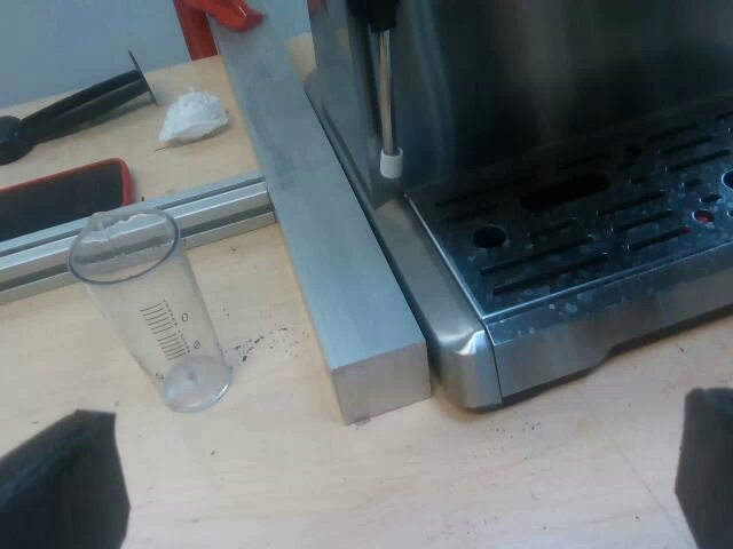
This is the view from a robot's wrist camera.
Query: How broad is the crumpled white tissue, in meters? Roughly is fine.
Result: about 0.05 m
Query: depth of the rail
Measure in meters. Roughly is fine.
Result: about 0.48 m
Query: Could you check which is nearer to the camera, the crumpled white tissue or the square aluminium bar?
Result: the square aluminium bar
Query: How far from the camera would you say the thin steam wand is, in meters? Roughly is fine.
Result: about 0.38 m
